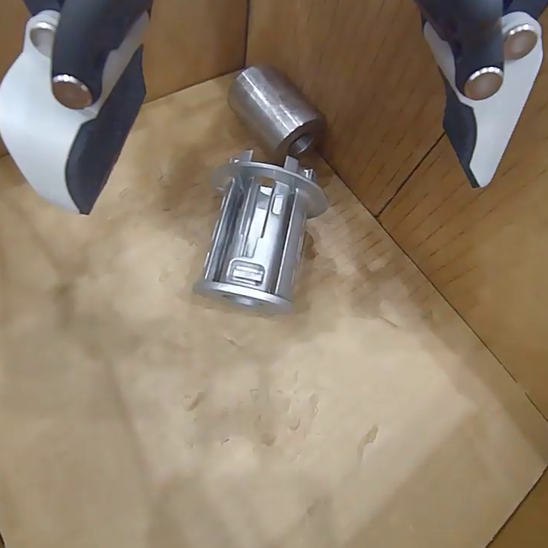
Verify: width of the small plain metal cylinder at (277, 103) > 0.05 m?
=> Nope.
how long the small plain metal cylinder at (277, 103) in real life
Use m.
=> 0.056
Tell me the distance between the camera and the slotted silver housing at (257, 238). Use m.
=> 0.159
